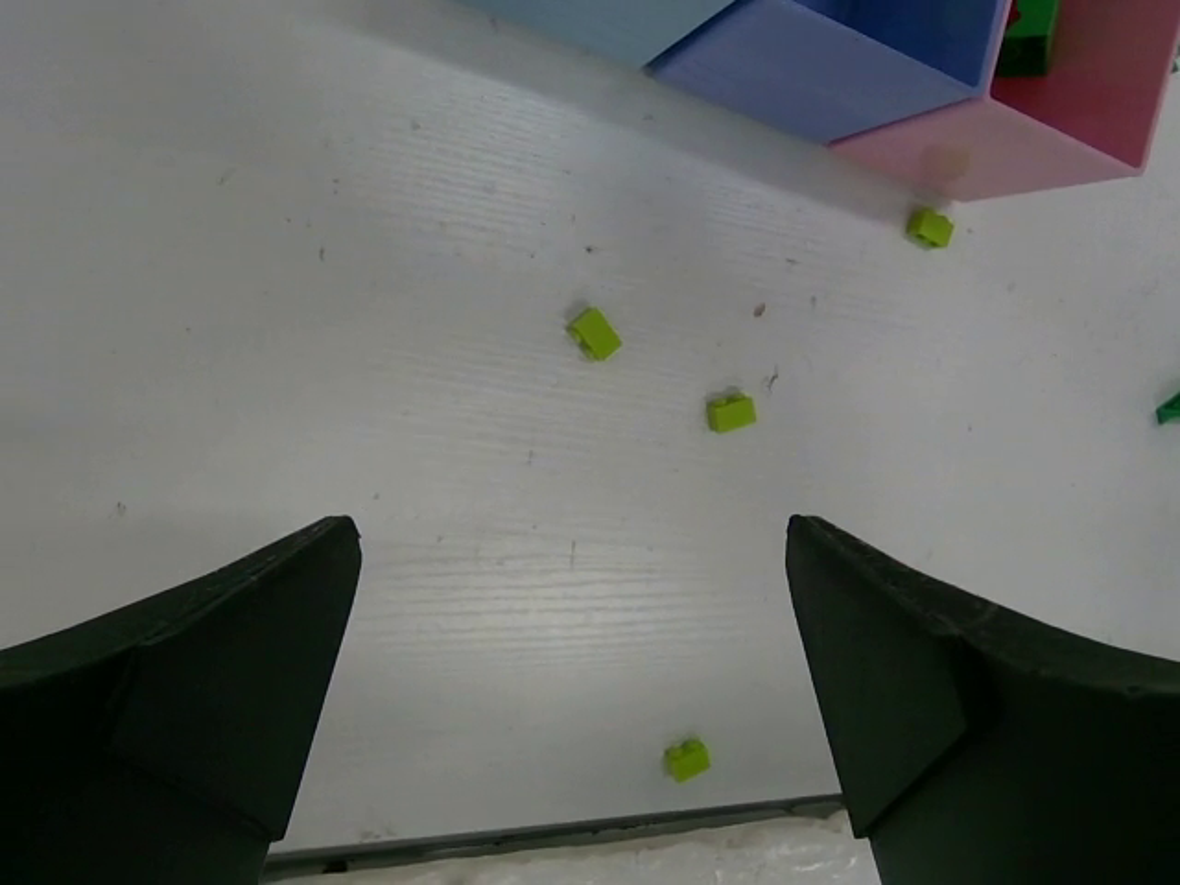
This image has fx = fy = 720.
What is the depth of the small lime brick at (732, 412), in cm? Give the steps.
True size: about 1.9 cm
Opposite edges: (709, 419), (755, 406)
Size in the image = sqrt((755 - 709)^2 + (419 - 406)^2) = 48 px
Depth = focal length * true size / size in the image = 720 * 1.9 / 48 = 28.5 cm
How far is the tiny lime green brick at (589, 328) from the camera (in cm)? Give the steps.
True size: about 1.7 cm
Opposite edges: (579, 314), (610, 355)
Size in the image = sqrt((610 - 579)^2 + (355 - 314)^2) = 51 px
Depth = focal length * true size / size in the image = 720 * 1.7 / 51 = 24.0 cm
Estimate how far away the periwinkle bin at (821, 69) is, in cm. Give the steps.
True size: about 9.9 cm
Opposite edges: (653, 71), (991, 71)
Size in the image = 991 - 653 = 338 px
Depth = focal length * true size / size in the image = 720 * 9.9 / 338 = 21.1 cm
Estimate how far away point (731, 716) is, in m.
0.300
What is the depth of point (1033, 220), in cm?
31.2
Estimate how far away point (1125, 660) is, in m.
0.072
